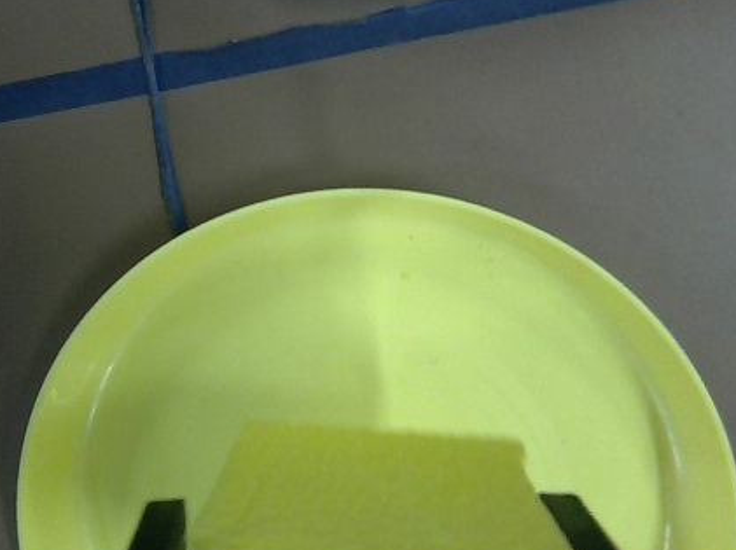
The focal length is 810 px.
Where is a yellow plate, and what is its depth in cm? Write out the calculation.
Pixel: (352, 306)
Edge pixels: (39, 399), (705, 392)
Size in pixels = √((705 − 39)² + (399 − 392)²) = 666 px
Physical size ≈ 18.4 cm
Distance = focal length × physical size ÷ size in pixels = 810 × 18.4 ÷ 666 = 22.4 cm
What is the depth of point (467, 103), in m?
0.219
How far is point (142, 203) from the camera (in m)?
0.230
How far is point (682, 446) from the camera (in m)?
0.220
